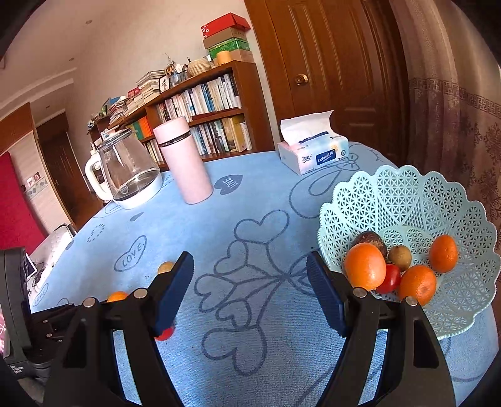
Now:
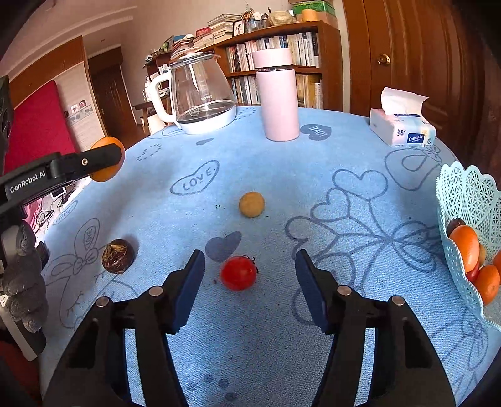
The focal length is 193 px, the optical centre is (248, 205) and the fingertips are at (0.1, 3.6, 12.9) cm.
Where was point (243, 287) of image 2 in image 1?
[166, 337]
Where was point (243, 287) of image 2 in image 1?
[167, 337]
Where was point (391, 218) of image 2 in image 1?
[289, 254]
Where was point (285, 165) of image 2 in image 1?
[196, 228]
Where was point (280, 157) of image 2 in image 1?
[192, 221]
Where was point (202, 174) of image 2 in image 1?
[134, 250]
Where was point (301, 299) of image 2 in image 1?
[208, 341]
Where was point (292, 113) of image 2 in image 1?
[199, 175]
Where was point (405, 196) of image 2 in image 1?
[309, 225]
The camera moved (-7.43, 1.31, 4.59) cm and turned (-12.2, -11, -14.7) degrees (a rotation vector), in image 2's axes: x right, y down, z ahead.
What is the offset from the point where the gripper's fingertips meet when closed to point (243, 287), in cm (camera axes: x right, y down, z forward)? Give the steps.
Same point in image 1: (166, 337)
Lens distortion: too large to triangulate
Estimated depth: about 13.3 cm
Right of the camera: about -0.4 cm
Down from the camera: about 6.0 cm
From the fingertips = (right, down, depth) - fingertips = (-0.4, 6.0, 13.3) - (0.1, 3.6, 12.9) = (-0.5, 2.4, 0.4) cm
Would the fingertips close on that exact spot? no
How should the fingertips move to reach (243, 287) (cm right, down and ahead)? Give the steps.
Same point in image 1: (167, 337)
Lens distortion: too large to triangulate
Estimated depth: about 13.3 cm
Right of the camera: about -0.4 cm
Down from the camera: about 6.1 cm
From the fingertips = (right, down, depth) - fingertips = (-0.4, 6.1, 13.3) - (0.1, 3.6, 12.9) = (-0.5, 2.5, 0.4) cm
Would the fingertips close on that exact spot? no
